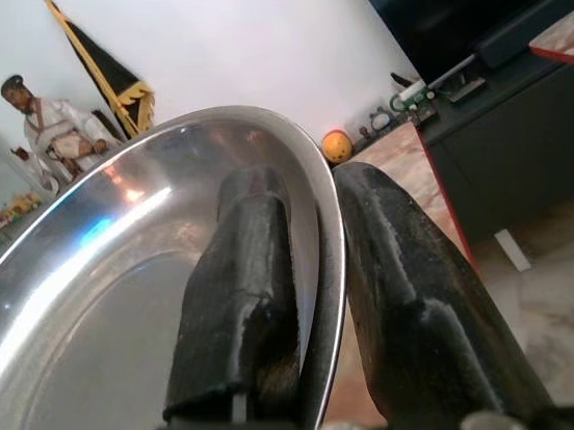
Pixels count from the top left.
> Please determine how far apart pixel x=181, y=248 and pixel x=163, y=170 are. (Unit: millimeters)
It's about 40 millimeters.
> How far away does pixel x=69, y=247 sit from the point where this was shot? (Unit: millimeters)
Its depth is about 215 millimeters.
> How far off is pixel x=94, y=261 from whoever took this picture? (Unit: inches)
Its depth is about 8.3 inches.
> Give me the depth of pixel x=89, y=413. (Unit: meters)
That's 0.154 meters.
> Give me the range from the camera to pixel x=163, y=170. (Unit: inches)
The depth is 7.7 inches.
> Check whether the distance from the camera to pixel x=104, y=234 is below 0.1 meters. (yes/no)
No.
